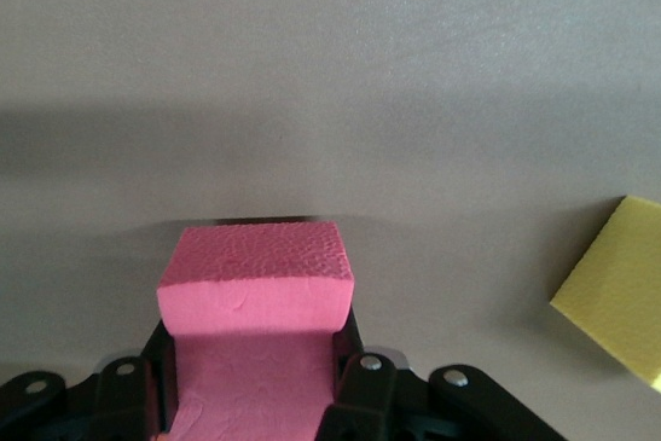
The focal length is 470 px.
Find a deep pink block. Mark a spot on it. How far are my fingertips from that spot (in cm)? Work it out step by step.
Where the fingertips would meet: pixel (259, 323), depth ≈ 16.4 cm
Deep pink block: pixel (256, 296), depth ≈ 12.7 cm
Forward = object depth - fingertip depth = 12.7 - 16.4 = -3.7 cm
Right of the fingertips ≈ 0.2 cm
Down from the fingertips ≈ -2.1 cm
Straight-line distance = √(forward² + right² + down²) = √((-3.7)² + 0.2² + (-2.1)²) = 4.3 cm
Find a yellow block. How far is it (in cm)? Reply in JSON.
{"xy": [616, 295], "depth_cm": 18.7}
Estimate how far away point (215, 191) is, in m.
0.200
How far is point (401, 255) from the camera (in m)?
0.208
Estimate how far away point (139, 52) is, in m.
0.192
